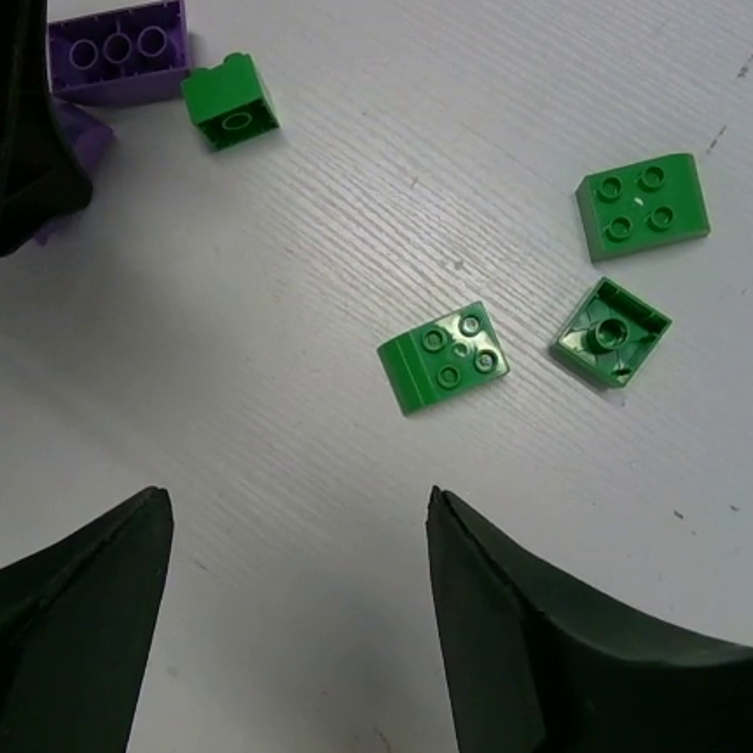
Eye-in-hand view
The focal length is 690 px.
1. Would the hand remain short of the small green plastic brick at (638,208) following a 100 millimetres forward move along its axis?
Yes
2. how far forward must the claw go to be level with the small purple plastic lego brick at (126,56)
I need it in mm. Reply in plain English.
Around 230 millimetres forward.
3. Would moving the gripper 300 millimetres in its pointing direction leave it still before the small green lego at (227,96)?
No
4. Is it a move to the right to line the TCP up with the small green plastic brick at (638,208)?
Yes
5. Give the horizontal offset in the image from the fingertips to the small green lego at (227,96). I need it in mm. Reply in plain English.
About 36 millimetres to the left.
